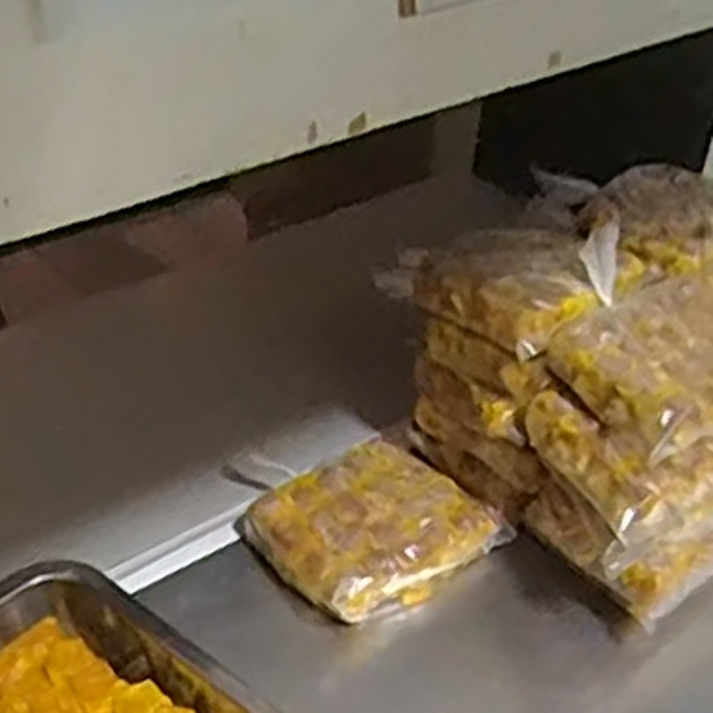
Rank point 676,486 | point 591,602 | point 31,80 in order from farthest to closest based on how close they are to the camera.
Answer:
point 591,602, point 676,486, point 31,80

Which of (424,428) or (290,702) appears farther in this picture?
(424,428)

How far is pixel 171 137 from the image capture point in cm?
62.7

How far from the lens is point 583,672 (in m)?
0.722

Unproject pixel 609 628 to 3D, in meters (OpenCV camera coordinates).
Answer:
(0.173, 0.186, 0.743)

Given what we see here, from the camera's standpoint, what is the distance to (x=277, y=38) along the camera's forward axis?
65.0 centimetres

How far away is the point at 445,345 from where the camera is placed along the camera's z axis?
780 millimetres

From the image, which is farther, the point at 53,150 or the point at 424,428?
the point at 424,428

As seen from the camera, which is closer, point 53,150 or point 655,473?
point 53,150

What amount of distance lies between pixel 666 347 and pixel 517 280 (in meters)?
0.108

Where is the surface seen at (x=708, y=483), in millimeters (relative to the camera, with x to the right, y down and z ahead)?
(220, 80, 691)

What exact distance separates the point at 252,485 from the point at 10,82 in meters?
0.375

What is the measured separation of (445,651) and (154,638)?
0.655ft

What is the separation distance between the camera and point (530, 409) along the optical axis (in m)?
0.736

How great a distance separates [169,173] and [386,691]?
0.355 m

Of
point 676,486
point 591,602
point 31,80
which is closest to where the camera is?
point 31,80

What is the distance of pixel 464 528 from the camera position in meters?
0.765

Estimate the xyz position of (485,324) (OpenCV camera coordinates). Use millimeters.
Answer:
(87, -20, 749)

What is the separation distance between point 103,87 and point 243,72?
0.090 m

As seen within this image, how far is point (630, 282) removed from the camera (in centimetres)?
80.0

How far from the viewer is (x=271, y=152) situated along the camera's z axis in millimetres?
690

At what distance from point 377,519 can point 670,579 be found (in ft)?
0.648

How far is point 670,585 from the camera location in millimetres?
714
